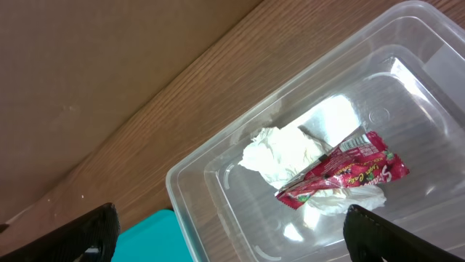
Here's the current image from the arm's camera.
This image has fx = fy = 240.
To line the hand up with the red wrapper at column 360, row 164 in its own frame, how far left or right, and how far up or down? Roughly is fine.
right by 0.14 m and down by 0.06 m
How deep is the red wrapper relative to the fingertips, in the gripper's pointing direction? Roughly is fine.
0.14 m
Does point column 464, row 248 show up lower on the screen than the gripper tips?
yes
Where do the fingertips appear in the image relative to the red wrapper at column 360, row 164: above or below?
below
